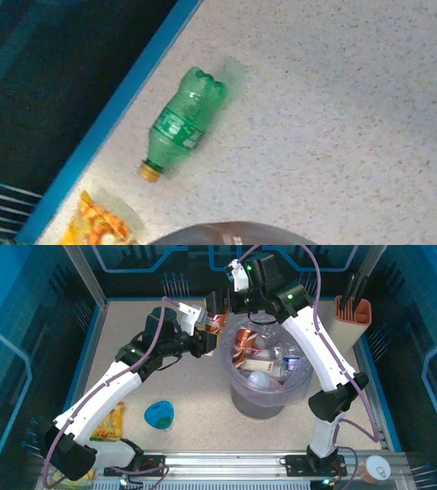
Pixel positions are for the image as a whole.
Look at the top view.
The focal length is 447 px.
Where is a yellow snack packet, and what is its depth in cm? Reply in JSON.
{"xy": [98, 234], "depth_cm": 59.4}
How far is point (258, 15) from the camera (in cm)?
64.2
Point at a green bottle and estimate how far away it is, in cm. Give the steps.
Pixel: (181, 126)
Edges: (151, 170), (212, 77)
Span in the image = sqrt((212 - 151)^2 + (170 - 77)^2) = 111 px
True span: about 14.6 cm
Distance from the camera = focal length * true span / span in the image = 447 * 14.6 / 111 = 58.8 cm
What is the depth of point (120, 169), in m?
0.67
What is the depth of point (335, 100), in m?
0.52
